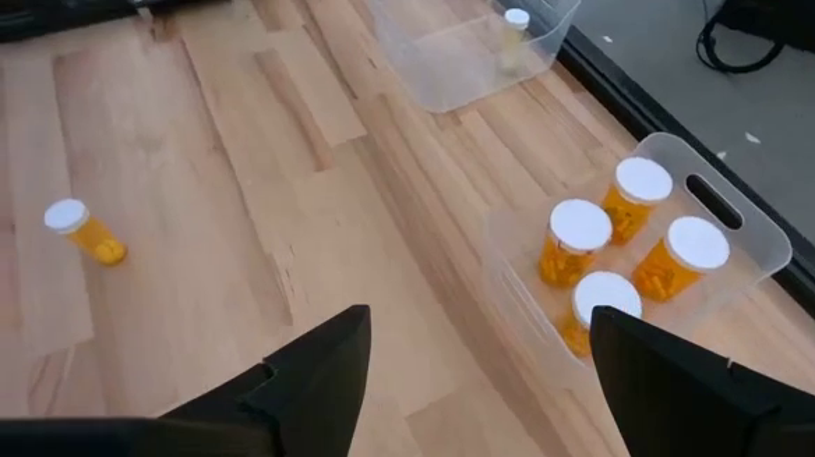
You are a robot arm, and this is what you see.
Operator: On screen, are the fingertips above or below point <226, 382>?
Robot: The fingertips appear above point <226, 382> in the photo.
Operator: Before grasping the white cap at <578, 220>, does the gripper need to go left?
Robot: Nope
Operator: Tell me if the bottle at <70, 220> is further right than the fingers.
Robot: Nope
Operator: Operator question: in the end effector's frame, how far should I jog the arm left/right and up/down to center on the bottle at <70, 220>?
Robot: To center the bottle at <70, 220> on the tool axis, the gripper moves 28.4 cm to the left and 4.1 cm down.
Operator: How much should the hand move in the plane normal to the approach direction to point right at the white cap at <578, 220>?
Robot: To center the white cap at <578, 220> on the tool axis, the gripper moves 8.8 cm to the right and 4.3 cm down.
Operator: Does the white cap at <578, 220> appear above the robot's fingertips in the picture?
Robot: Yep.
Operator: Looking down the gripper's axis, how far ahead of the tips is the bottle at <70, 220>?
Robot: Along the tool axis, the bottle at <70, 220> sits beyond the tool tip by 21.7 cm.
